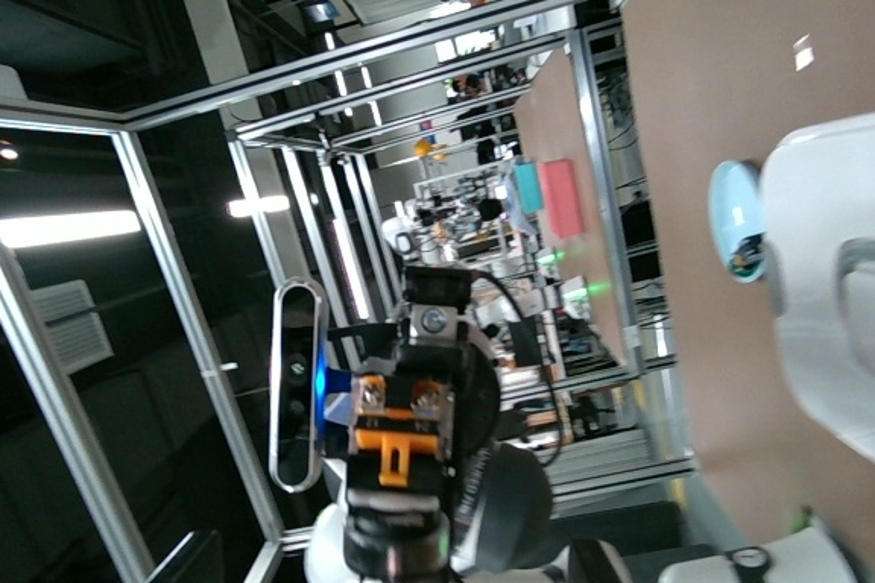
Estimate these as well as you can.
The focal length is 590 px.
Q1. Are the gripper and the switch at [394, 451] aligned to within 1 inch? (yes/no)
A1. Yes.

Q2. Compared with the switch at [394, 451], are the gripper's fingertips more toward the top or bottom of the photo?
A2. The gripper's fingertips are nearer the bottom of the photo than the switch at [394, 451].

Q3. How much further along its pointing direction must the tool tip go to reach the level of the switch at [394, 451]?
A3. Estimated 12.0 centimeters.

